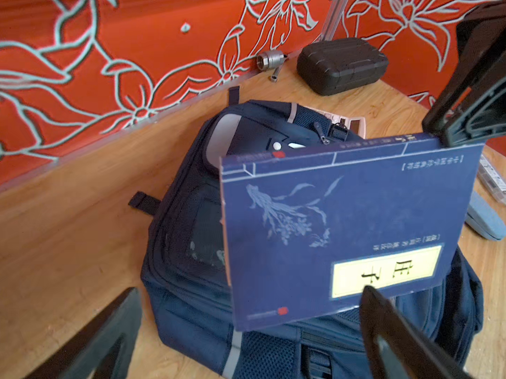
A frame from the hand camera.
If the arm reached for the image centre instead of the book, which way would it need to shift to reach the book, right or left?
right

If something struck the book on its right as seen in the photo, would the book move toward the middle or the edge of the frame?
the middle

